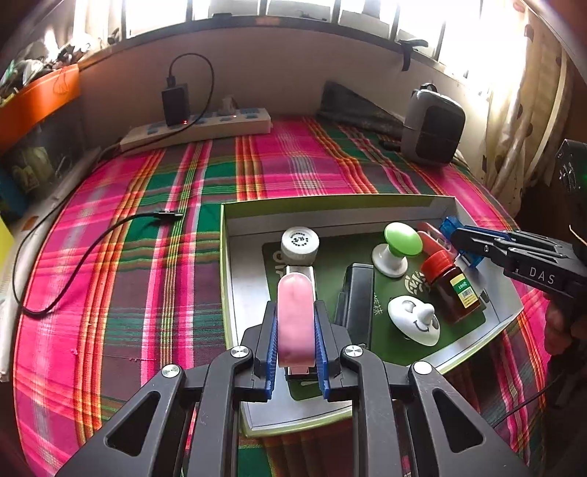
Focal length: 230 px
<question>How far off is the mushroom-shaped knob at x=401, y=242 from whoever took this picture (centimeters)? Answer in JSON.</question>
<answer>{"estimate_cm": 15.3}</answer>
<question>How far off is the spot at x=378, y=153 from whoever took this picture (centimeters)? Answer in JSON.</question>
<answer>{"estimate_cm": 33.0}</answer>
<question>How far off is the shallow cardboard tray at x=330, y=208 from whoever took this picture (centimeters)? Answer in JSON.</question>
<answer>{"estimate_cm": 18.0}</answer>
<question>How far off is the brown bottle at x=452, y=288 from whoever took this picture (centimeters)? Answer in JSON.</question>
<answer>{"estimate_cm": 13.5}</answer>
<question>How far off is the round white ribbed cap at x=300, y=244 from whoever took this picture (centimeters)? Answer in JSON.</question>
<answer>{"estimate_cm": 15.7}</answer>
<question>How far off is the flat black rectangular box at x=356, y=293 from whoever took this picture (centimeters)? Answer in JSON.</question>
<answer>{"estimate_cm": 12.8}</answer>
